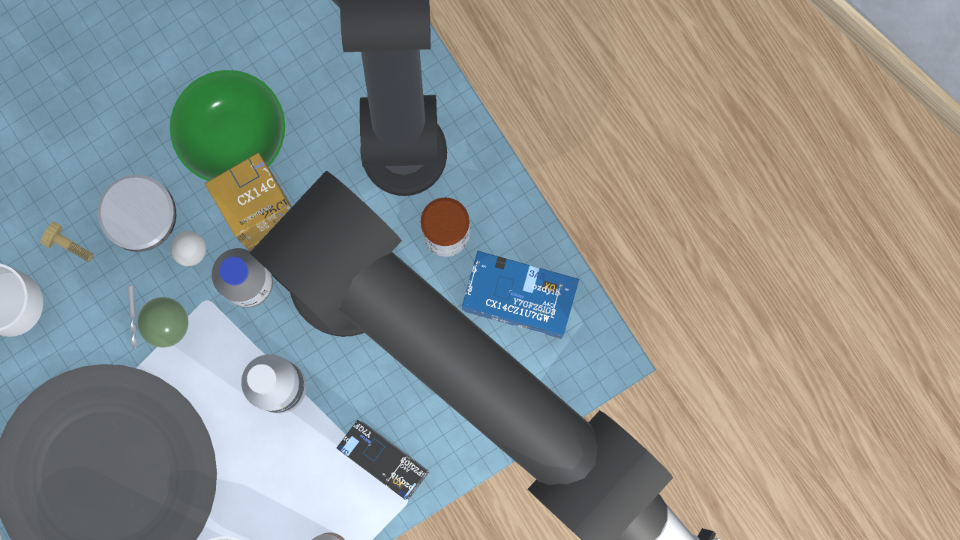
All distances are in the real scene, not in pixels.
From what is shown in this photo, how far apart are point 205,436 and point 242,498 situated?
3.19 inches

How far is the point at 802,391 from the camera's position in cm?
333.2

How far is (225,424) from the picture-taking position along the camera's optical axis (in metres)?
2.662

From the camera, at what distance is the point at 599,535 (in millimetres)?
2184

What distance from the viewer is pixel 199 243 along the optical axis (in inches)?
104.25

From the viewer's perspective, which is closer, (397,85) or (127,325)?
(397,85)

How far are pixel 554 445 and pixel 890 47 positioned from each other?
1195mm

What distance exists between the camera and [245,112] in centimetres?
268.9

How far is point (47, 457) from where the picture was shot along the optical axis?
8.708 ft

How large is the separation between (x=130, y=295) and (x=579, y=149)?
89.7 cm

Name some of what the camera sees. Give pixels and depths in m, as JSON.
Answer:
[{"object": "box", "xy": [382, 460], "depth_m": 2.477}]

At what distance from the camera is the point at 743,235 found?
3.351 meters

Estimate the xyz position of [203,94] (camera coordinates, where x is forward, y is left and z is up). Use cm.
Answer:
(267.3, 31.3, 19.8)

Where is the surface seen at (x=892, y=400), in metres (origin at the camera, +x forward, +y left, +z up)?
(3.332, -0.582, -0.183)

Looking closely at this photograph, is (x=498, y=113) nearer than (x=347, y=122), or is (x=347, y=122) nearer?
(x=347, y=122)

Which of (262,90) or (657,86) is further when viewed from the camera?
(657,86)

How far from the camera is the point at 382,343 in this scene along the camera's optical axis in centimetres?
213.6

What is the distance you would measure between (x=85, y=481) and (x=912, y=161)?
1.332 m
